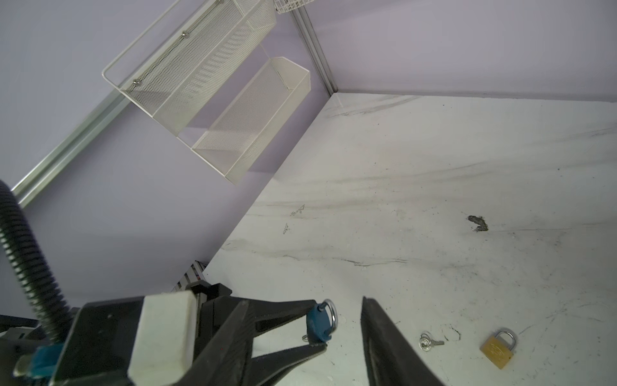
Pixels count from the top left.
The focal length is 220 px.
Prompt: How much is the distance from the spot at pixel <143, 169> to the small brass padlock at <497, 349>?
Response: Best guess: 70.4 centimeters.

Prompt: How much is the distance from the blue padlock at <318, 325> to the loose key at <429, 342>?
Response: Best guess: 24.9 centimeters.

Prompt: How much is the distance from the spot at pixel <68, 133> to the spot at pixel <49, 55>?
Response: Best guess: 12.2 centimeters.

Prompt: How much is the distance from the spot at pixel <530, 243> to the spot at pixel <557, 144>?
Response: Best guess: 17.9 centimeters.

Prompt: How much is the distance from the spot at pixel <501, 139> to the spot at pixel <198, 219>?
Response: Best guess: 73.7 centimeters.

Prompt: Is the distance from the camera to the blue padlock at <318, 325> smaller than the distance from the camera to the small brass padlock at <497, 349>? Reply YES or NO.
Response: YES

